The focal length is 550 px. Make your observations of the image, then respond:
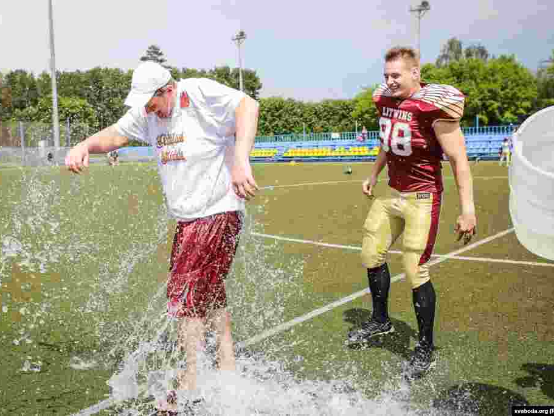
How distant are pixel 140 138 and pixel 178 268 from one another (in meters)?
0.94

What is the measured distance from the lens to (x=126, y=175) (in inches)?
973

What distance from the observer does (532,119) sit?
2.69 meters

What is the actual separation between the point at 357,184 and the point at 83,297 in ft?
39.9

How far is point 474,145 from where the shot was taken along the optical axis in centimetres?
3234

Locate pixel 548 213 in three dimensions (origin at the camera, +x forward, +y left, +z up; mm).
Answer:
(2450, -1207, -24)

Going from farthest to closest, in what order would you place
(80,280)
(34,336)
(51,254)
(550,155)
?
(51,254) > (80,280) > (34,336) > (550,155)

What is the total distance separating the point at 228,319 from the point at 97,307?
2135 millimetres

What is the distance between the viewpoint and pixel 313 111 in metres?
66.6

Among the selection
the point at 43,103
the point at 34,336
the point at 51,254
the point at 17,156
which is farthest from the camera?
the point at 43,103

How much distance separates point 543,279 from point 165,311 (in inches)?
151

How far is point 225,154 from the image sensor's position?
3.22 m

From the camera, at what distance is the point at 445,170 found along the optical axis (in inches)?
840

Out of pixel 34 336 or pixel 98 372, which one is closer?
pixel 98 372

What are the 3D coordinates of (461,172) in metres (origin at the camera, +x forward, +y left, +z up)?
(3.62, -1.21, 0.24)

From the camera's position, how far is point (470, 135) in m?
33.8

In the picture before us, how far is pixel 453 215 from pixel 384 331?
6173mm

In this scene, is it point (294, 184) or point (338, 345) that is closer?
point (338, 345)

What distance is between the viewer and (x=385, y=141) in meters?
3.88

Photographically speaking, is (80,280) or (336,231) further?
(336,231)

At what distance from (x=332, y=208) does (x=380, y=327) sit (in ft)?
23.9

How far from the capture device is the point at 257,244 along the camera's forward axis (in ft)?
25.6

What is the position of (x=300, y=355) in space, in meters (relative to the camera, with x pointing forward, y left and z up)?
(3.81, -0.17, -1.03)
